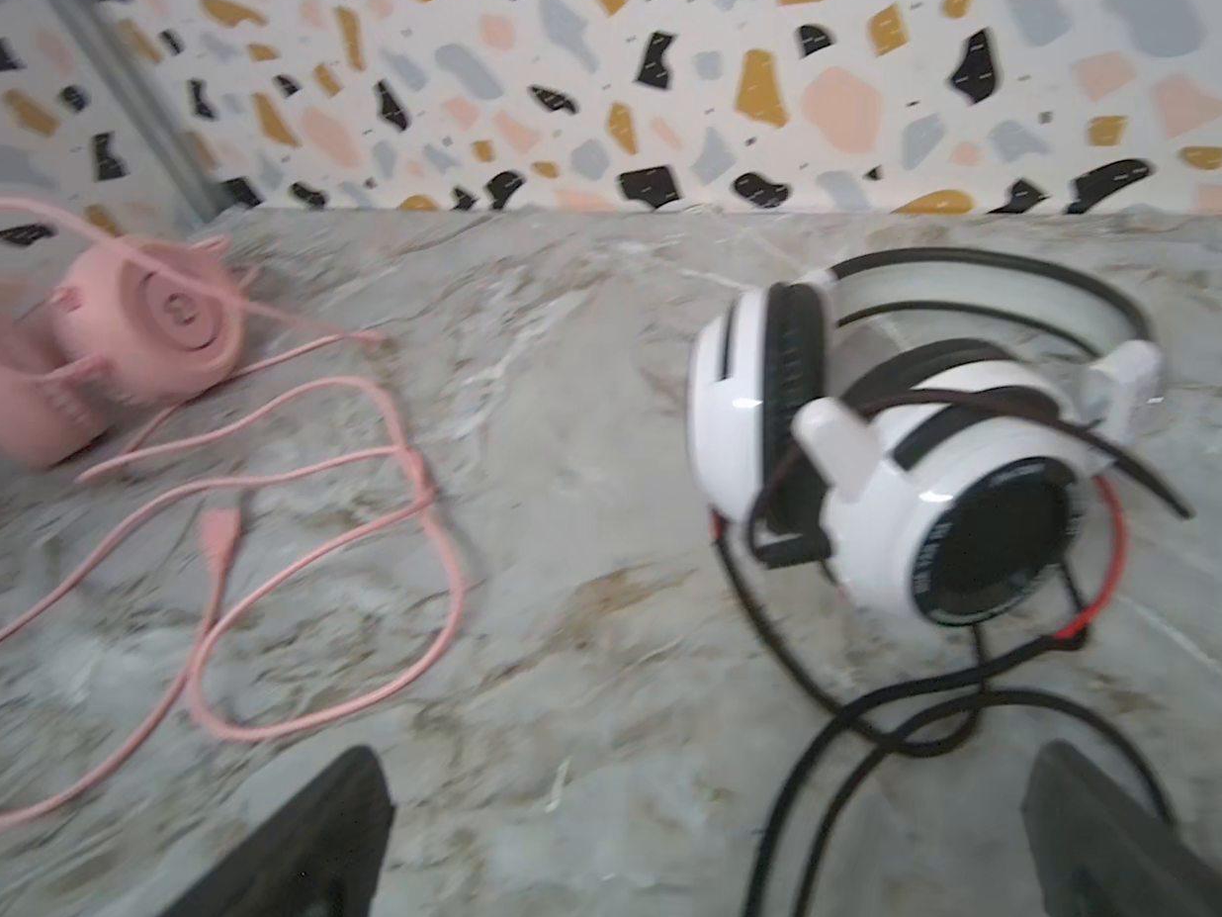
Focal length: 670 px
Which way the pink headset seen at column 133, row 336 moves to reach the white-and-black headphones, left or right in the image: right.
The way the pink headset must go, vertically in the frame, to land at the white-and-black headphones is down.
Relative to the white-and-black headphones, the pink headset in camera depth is farther.
